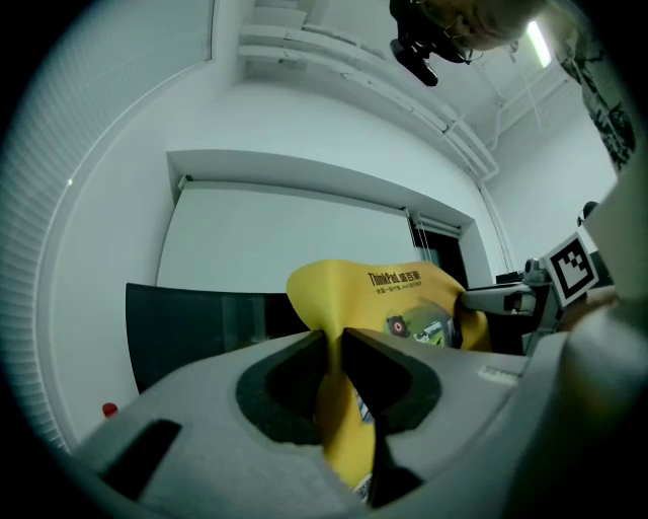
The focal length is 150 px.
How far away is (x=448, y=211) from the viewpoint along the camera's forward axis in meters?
0.979

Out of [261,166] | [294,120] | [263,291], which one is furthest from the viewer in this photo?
[294,120]

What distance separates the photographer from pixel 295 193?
0.694 meters

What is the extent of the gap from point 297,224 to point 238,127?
1.866 feet

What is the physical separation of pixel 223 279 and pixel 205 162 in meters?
0.516

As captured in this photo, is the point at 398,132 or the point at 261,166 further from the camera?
the point at 398,132

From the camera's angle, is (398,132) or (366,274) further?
(398,132)

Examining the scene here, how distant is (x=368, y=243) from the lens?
2.457ft

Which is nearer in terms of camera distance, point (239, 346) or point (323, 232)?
point (239, 346)

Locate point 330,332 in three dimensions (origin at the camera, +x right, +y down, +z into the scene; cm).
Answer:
(0.1, 5.6, 10.6)

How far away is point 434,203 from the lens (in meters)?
0.891

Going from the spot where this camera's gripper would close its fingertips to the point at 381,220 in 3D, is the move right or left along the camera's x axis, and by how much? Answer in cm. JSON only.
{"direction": "right", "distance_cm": 29.0}

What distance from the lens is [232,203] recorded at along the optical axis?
57.8 centimetres

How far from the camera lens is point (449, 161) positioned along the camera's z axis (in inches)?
55.92

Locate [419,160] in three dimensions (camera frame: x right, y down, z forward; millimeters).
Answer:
(735, -785, 1009)

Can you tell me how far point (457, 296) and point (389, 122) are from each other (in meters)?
1.722

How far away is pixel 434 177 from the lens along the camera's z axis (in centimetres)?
99.9

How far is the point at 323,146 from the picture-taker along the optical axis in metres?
0.652

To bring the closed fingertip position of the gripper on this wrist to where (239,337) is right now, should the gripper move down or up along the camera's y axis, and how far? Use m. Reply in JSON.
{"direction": "down", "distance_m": 0.067}

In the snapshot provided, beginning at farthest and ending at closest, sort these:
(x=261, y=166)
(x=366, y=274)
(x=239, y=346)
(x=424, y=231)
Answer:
(x=424, y=231) > (x=261, y=166) > (x=239, y=346) > (x=366, y=274)

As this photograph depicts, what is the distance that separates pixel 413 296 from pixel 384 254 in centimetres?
63.2

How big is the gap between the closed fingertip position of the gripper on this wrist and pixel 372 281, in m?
0.065

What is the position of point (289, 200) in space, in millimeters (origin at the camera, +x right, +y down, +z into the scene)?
(-183, -267, 672)

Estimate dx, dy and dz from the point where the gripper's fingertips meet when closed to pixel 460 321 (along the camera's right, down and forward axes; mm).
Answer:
(178, 37, 58)

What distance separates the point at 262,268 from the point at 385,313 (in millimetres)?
512

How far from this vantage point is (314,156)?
0.605 metres
